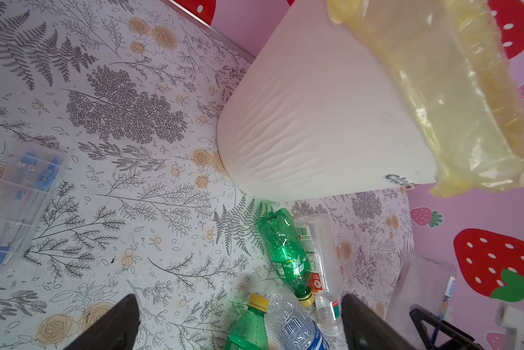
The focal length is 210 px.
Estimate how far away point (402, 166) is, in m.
0.18
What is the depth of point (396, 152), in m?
0.17
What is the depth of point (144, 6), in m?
0.35
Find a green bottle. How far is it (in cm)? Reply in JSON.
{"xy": [276, 227], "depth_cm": 34.3}
